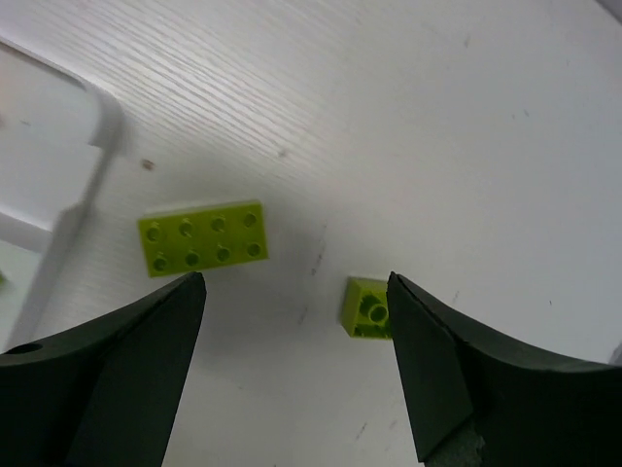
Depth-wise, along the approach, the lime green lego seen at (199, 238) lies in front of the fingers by 4cm.
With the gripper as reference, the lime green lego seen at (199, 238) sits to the left.
